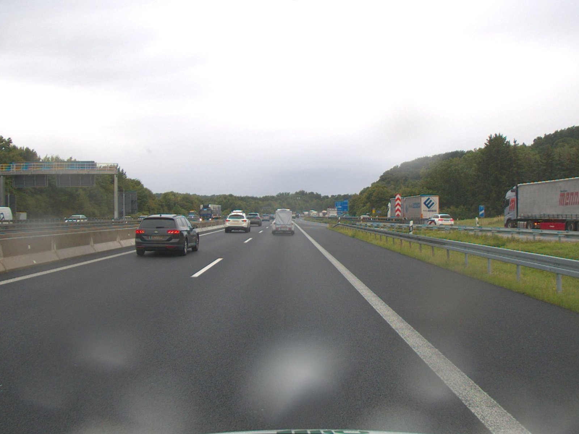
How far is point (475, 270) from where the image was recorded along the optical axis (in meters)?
15.9

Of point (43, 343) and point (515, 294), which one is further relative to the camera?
point (515, 294)

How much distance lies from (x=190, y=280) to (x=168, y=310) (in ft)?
14.0

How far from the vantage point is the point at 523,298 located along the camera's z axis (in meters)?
11.0

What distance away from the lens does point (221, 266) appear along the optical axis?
56.7 feet

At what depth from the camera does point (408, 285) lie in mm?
13079

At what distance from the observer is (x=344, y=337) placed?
24.3ft

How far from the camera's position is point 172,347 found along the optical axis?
22.5 ft

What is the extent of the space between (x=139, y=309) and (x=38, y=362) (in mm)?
3644

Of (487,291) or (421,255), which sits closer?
(487,291)

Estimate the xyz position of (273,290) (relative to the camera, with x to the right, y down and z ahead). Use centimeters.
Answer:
(-33, 142, 1182)

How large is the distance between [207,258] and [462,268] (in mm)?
8504

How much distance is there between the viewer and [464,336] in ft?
24.4

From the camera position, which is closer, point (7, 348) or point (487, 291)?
point (7, 348)

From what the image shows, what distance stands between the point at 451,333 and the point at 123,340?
13.7 ft

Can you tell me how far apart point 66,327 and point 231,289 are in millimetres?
4483

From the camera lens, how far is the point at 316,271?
15.9 m

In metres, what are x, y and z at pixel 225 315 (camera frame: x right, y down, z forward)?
(-0.96, 1.42, 8.83)

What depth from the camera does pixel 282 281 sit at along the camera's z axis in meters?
13.4

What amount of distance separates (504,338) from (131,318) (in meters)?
5.18

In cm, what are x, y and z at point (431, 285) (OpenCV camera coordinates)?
(313, 145, 1285)

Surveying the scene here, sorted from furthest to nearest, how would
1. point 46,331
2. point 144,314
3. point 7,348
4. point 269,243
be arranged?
point 269,243 > point 144,314 > point 46,331 > point 7,348

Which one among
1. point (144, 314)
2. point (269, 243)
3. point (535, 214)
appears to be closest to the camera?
point (144, 314)
